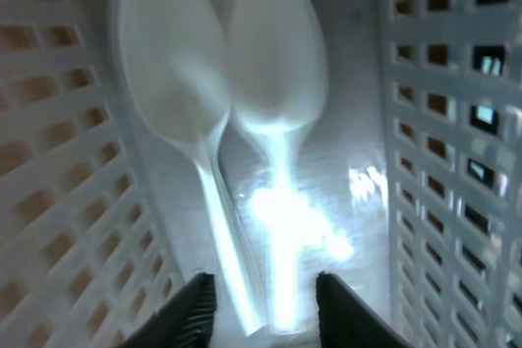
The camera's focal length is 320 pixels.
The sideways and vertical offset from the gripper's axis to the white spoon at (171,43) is 0.031 m left and 0.065 m up.
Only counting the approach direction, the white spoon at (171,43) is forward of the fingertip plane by 0.052 m.
